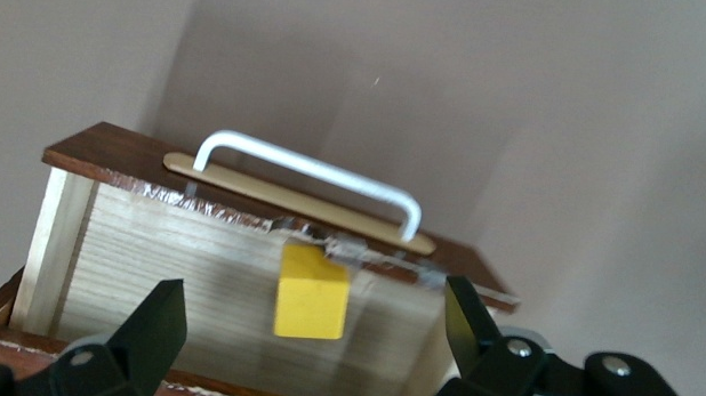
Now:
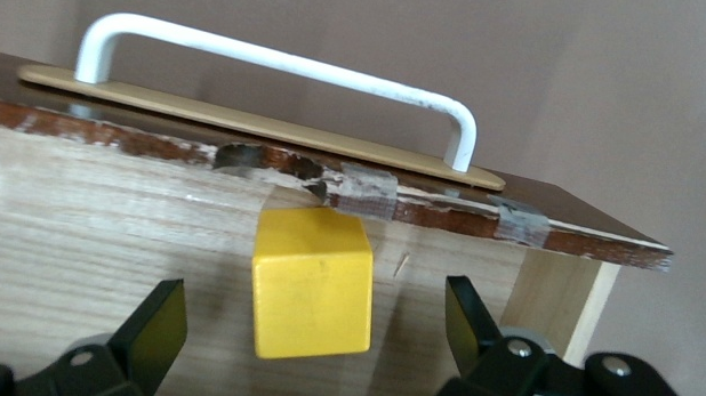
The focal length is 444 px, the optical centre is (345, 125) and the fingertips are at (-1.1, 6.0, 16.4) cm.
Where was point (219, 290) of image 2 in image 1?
[250, 290]
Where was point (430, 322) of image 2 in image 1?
[379, 325]
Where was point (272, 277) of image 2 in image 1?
[289, 290]
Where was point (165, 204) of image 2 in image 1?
[225, 234]
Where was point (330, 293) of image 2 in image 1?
[321, 303]
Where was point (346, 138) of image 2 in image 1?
[342, 211]
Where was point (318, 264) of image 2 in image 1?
[316, 286]
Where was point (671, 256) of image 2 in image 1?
[519, 304]
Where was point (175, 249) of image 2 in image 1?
[227, 262]
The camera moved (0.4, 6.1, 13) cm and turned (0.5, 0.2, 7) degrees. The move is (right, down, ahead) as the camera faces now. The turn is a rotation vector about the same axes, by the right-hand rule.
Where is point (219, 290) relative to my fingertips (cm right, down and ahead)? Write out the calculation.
Same point in image 1: (250, 290)
Lens distortion: small
With the camera's turn undone = (250, 290) rotated by (-0.5, -0.2, -7) degrees = (269, 305)
Disparity in x = 269 - 219 = 50 px
Pixels from centre = 269 - 345 = -76 px
Depth = (focal length * move right - pixels from centre * move ahead) / disparity = (444 * 0.4 - (-76) * 13) / 50 = (177.6 - (-988)) / 50 = 1165.6 / 50 = 23.3 cm
Right of the camera = (x - centre x) * depth / focal length = (219 - 345) * 23.3 / 444 = -6.6 cm
Down from the camera = (y - centre y) * depth / focal length = (290 - 125) * 23.3 / 444 = 8.7 cm
From the fingertips = (right, down, depth) - fingertips = (-6.6, 8.7, 23.3) - (-1.1, 6.0, 16.4) = (-5.5, 2.7, 6.9) cm
Between the fingers? no
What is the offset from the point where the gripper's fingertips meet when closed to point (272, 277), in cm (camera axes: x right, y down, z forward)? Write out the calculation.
Same point in image 1: (289, 290)
Lens distortion: small
With the camera's turn undone = (289, 290) rotated by (-0.5, -0.2, -7) degrees = (308, 300)
Disparity in x = 308 - 272 = 36 px
Pixels from centre = 308 - 345 = -37 px
Depth = (focal length * move right - pixels from centre * move ahead) / disparity = (444 * 0.4 - (-37) * 13) / 36 = (177.6 - (-481)) / 36 = 658.6 / 36 = 18.3 cm
Right of the camera = (x - centre x) * depth / focal length = (272 - 345) * 18.3 / 444 = -3.0 cm
Down from the camera = (y - centre y) * depth / focal length = (277 - 125) * 18.3 / 444 = 6.3 cm
From the fingertips = (right, down, depth) - fingertips = (-3.0, 6.3, 18.3) - (-1.1, 6.0, 16.4) = (-1.9, 0.3, 1.9) cm
Between the fingers? no
